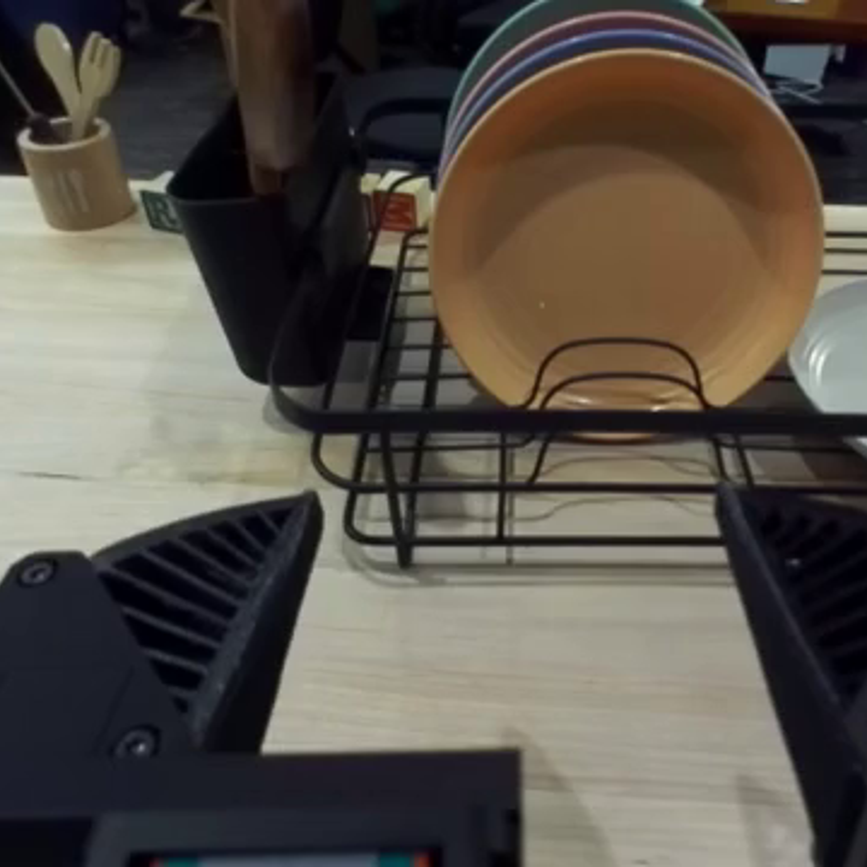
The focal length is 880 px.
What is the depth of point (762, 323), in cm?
41.6
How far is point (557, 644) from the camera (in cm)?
34.7
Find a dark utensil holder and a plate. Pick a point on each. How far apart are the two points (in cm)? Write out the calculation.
Dark utensil holder: pixel (280, 244), depth ≈ 37.1 cm
Plate: pixel (627, 220), depth ≈ 40.6 cm
Gap across the image ≈ 15.2 cm
Depth gap = 40.6 − 37.1 = 3.5 cm
Total distance = √(gap across the image² + depth gap²) = √(15.2² + 3.5²) = 15.6 cm
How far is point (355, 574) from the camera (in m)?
0.375
